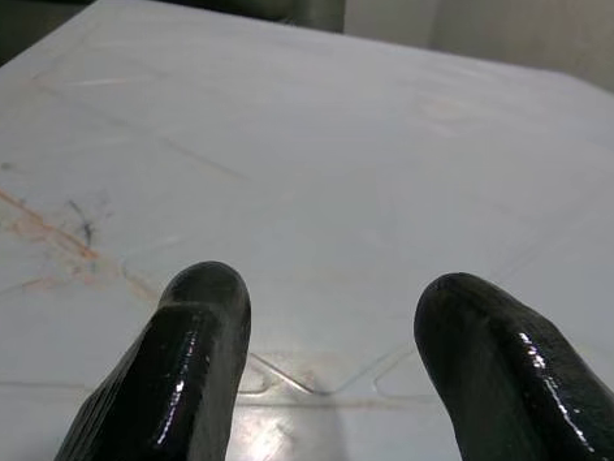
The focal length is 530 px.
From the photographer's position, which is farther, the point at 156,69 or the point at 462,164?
the point at 156,69

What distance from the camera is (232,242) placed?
0.794 feet

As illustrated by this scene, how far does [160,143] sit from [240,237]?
116mm

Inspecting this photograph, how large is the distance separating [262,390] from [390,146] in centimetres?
28.4

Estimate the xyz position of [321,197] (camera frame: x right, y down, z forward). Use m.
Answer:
(0.009, -0.019, 0.305)

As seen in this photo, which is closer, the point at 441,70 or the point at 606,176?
the point at 606,176

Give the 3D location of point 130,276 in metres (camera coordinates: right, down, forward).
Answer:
(-0.069, 0.018, 0.203)

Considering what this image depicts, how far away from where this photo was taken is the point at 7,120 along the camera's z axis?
1.029 feet

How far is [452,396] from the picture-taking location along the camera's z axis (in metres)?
0.09

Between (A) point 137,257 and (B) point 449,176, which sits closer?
(A) point 137,257

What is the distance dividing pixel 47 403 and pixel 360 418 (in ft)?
0.30

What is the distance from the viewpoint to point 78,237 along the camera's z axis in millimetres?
220

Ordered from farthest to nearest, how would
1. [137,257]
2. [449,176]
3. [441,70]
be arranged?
1. [441,70]
2. [449,176]
3. [137,257]

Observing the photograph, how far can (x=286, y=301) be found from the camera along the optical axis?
21.0cm

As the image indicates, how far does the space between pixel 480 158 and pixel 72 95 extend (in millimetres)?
316

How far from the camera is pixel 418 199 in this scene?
32.8 cm

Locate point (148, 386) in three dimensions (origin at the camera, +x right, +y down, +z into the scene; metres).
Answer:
(-0.019, 0.019, 0.064)

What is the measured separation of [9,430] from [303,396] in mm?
83

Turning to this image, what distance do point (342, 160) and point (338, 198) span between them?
63 mm

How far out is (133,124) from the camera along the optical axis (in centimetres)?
34.9

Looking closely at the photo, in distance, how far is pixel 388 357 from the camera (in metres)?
0.19

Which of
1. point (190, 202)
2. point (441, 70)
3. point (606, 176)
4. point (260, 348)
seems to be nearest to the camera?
point (260, 348)

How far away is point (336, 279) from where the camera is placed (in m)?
0.23
